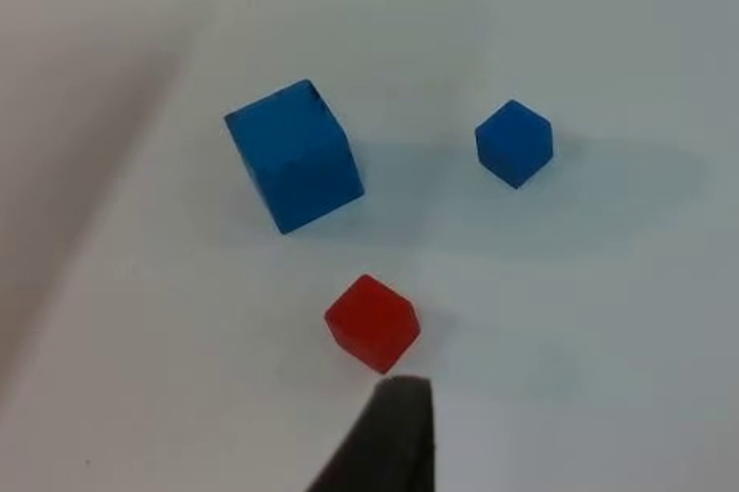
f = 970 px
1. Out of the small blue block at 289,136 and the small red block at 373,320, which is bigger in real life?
the small blue block
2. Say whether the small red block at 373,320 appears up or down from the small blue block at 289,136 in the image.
down
